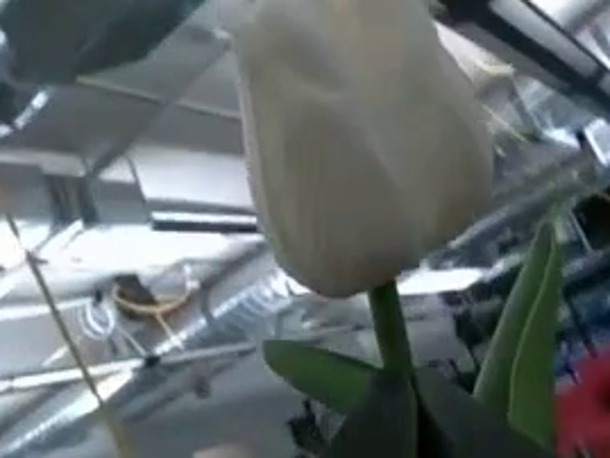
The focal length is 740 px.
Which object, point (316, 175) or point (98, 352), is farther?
point (98, 352)

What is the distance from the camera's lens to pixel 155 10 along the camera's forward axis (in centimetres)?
224.9

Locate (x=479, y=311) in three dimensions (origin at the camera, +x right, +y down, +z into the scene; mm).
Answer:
(1292, 613, 5348)

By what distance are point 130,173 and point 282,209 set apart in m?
4.060

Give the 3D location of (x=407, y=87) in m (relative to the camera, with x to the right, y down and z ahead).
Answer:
(0.015, -0.020, 0.107)

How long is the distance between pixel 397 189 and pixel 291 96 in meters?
0.020

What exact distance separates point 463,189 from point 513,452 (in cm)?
4.3

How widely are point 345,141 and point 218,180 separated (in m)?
4.438

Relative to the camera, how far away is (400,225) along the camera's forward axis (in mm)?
103

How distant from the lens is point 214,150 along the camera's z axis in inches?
165.07

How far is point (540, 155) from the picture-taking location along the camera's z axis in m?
4.976

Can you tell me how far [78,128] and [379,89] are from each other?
3624 mm

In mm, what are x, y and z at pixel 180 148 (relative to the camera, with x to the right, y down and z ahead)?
(-670, -431, 4035)

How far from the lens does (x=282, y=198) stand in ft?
0.345

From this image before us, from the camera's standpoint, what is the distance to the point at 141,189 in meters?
4.124

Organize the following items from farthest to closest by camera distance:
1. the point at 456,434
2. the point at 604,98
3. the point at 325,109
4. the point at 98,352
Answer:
the point at 98,352
the point at 604,98
the point at 325,109
the point at 456,434

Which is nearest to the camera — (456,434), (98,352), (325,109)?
(456,434)

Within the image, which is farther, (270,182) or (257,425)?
(257,425)

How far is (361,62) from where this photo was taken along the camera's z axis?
10.6 cm

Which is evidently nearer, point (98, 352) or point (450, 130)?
point (450, 130)

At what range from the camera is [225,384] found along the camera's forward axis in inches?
212.80

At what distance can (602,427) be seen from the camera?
0.899 feet

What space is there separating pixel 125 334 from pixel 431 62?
5050mm
